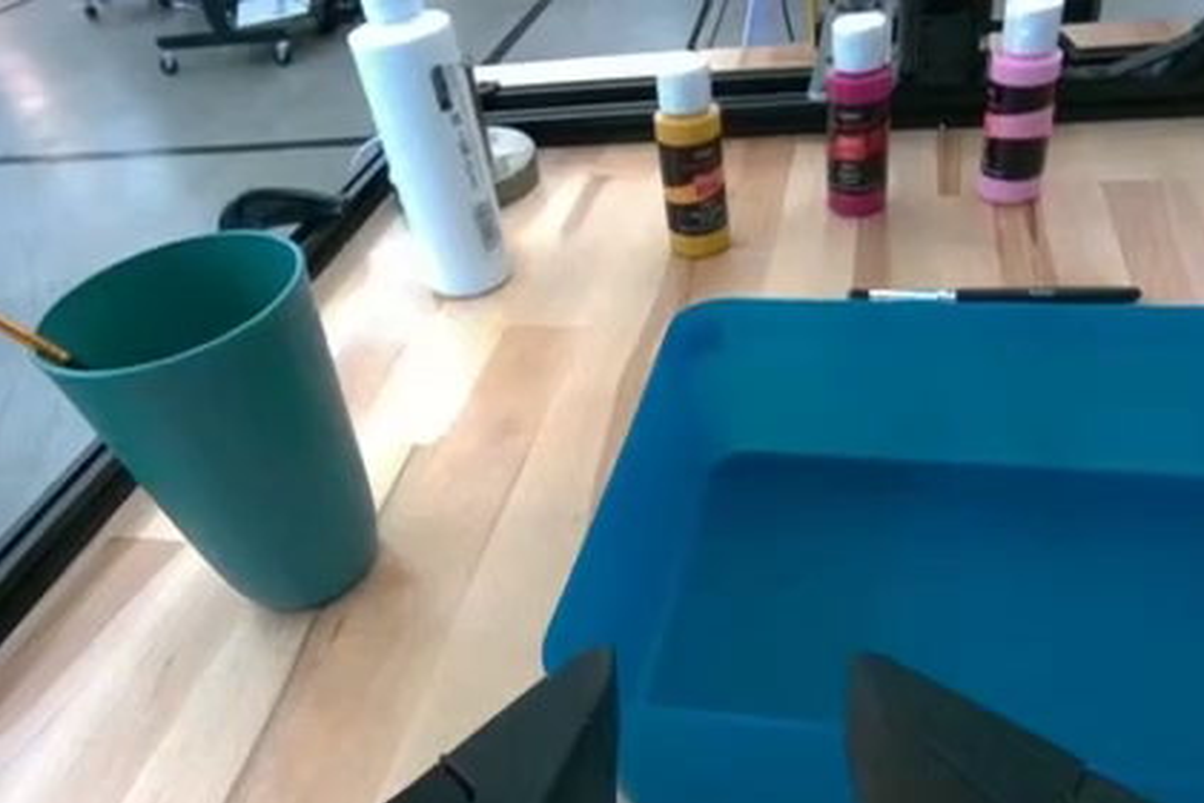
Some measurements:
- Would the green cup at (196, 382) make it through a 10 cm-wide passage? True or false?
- True.
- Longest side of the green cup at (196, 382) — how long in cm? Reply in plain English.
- About 13.0 cm, I think.
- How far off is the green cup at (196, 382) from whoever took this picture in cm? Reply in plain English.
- Maybe 27.9 cm.
